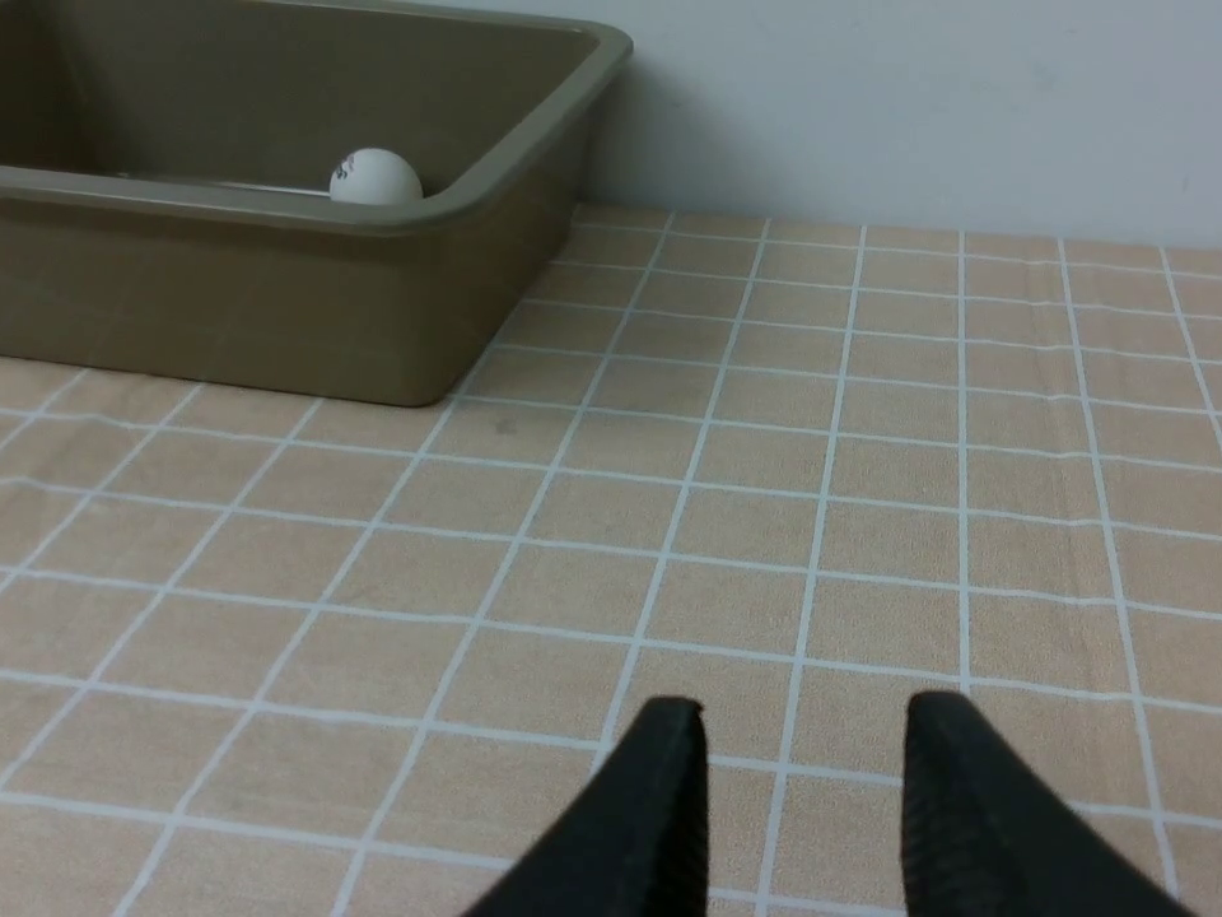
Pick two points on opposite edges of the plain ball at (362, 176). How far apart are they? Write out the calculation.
Actual size ≈ 3.6 cm
Endpoints: (331, 176), (416, 176)
Apparent size = 416 − 331 = 85 px
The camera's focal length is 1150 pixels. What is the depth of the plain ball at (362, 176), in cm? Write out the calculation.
Distance = focal length × actual size / apparent size = 1150 × 3.6 / 85 = 48.7 cm
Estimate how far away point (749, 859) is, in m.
0.28
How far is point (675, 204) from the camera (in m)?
0.59
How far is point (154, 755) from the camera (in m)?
0.30
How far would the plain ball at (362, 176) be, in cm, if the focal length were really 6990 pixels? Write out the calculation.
Distance = focal length × actual size / apparent size = 6990 × 3.6 / 85 = 296.0 cm
